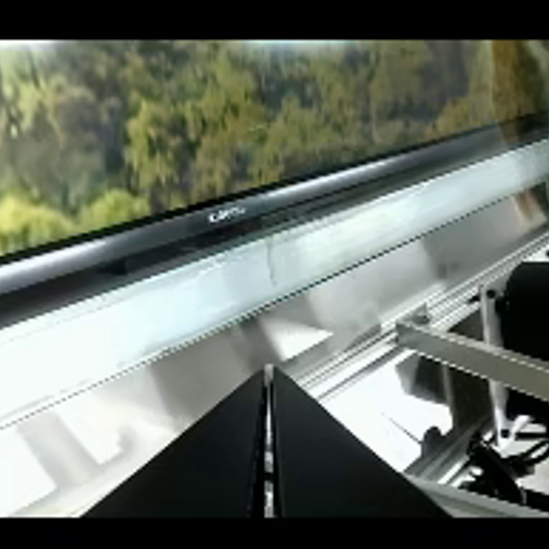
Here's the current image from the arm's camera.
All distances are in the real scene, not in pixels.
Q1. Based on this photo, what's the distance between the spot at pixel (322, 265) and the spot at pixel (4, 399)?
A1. 22.0 cm

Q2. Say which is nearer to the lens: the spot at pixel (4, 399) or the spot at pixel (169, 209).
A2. the spot at pixel (4, 399)

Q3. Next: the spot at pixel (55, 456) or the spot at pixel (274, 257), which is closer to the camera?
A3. the spot at pixel (55, 456)

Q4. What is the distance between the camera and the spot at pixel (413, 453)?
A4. 53.0 cm

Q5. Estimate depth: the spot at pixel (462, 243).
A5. 58.1 cm

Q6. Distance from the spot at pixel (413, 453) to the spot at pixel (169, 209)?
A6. 28.7 cm

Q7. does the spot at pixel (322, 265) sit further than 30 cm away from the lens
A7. yes

